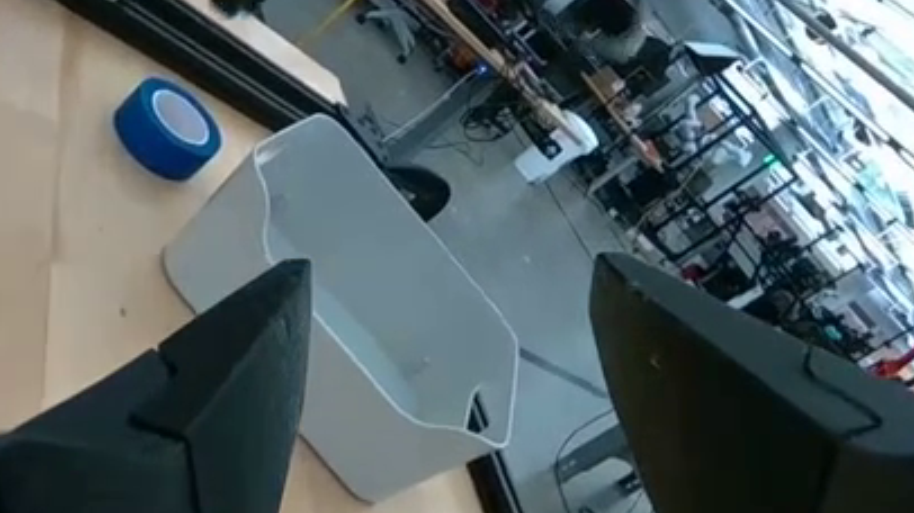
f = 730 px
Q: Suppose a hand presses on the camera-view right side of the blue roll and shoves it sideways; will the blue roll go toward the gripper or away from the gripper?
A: away from the gripper
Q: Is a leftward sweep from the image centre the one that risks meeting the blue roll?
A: yes
